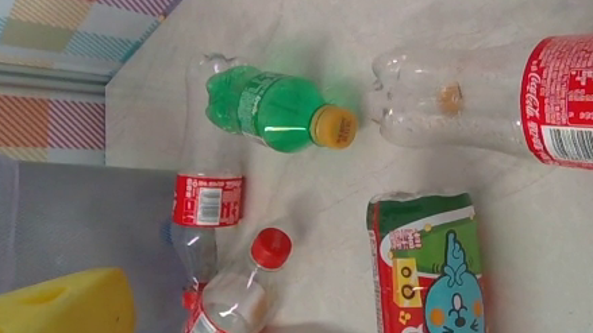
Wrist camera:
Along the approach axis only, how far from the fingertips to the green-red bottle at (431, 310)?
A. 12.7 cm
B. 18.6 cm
A
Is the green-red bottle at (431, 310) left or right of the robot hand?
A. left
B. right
B
